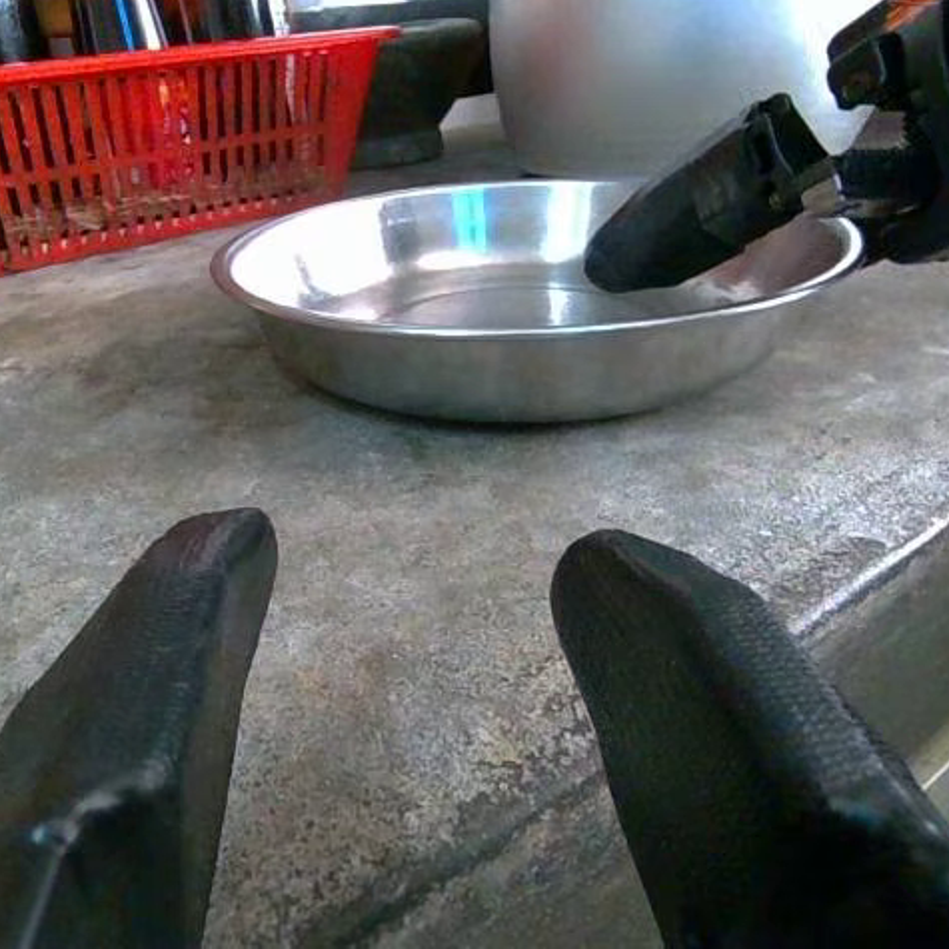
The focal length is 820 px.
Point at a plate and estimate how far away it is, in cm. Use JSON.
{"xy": [516, 290], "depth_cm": 27.6}
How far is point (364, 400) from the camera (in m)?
0.204
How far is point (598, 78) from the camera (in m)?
0.382
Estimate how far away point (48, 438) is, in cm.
21.2
